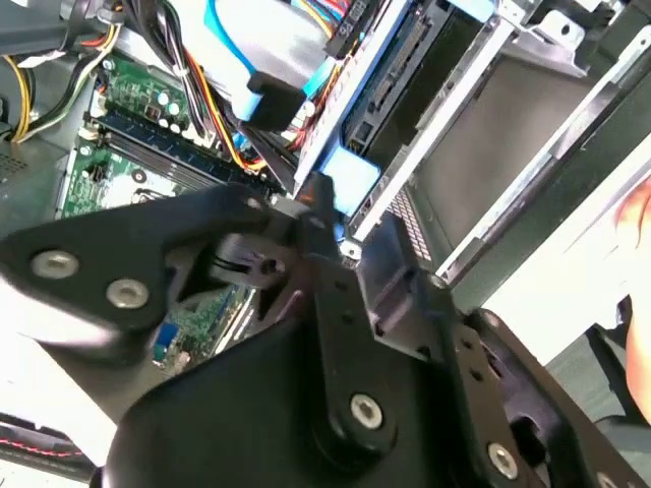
(1) Could you tell me how far apart the surface at column 529, row 420 and the metal cage at column 488, row 133 really are?
Solution: 194 mm
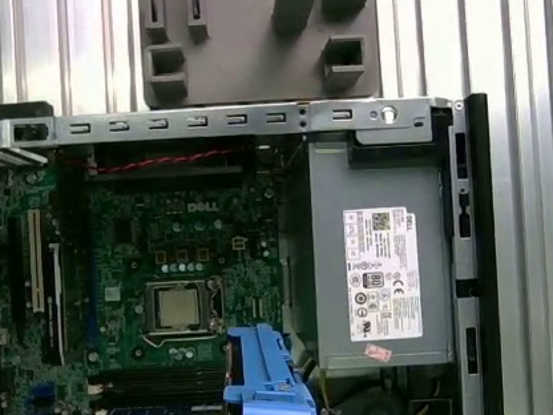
(2) Could you tell me how far apart the disk at column 274, row 413 and the surface at column 488, row 386 really are?
Solution: 220 mm
